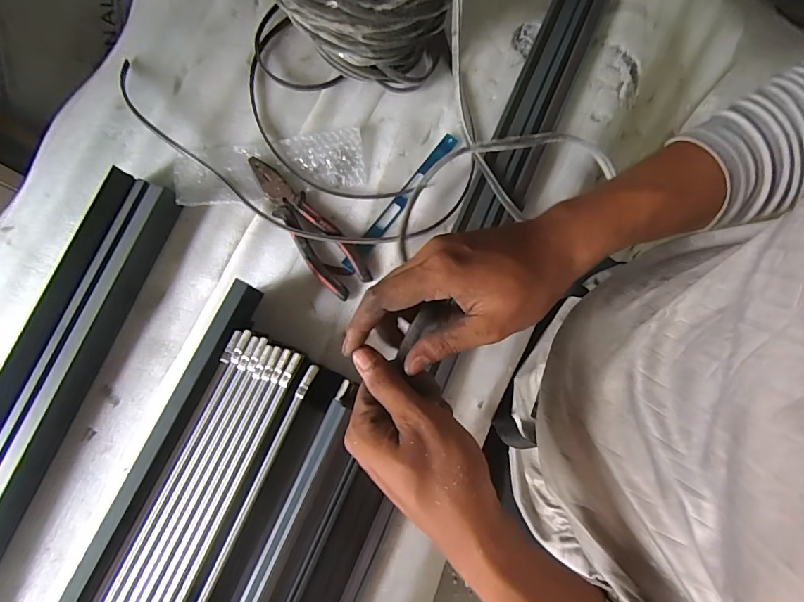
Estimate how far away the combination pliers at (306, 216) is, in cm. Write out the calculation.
Edge pixels: (248, 159), (349, 294)
Actual size across the view ≈ 20.2 cm
Apparent size = sqrt((349 - 248)^2 + (294 - 159)^2) = 169 px
Focal length ≈ 430 px
Depth = focal length * actual size / apparent size = 430 * 20.2 / 169 = 51.4 cm
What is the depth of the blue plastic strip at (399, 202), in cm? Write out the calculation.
Edge pixels: (454, 135), (346, 269)
Actual size across the view ≈ 20.9 cm
Apparent size = sqrt((454 - 346)^2 + (269 - 135)^2) = 172 px
Depth = focal length * actual size / apparent size = 430 * 20.9 / 172 = 52.2 cm
